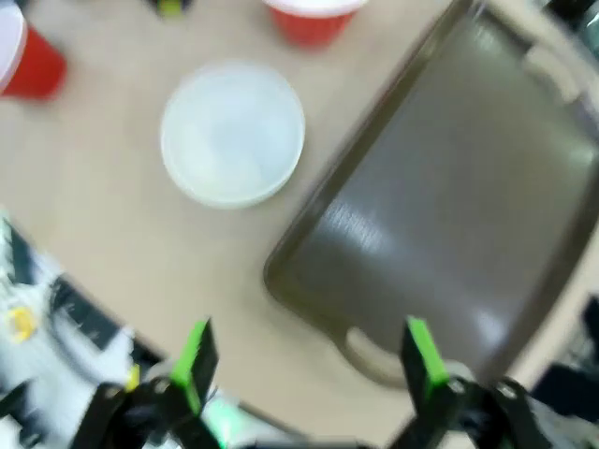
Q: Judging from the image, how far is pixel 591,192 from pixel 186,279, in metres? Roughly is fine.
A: 0.46 metres
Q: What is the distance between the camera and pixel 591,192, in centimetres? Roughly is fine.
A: 29 centimetres
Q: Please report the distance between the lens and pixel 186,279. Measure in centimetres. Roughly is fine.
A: 31 centimetres
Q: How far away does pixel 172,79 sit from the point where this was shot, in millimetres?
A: 290 millimetres
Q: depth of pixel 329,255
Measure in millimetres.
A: 305 millimetres
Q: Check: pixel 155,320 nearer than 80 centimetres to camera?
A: yes
